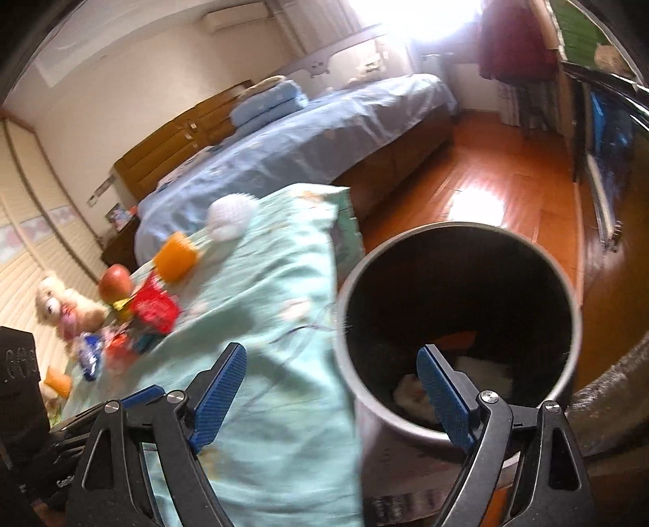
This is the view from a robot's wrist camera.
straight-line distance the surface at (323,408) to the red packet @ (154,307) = 226 mm
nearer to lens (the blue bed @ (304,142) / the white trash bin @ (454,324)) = the white trash bin
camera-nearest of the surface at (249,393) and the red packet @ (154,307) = the surface at (249,393)
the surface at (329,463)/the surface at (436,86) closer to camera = the surface at (329,463)
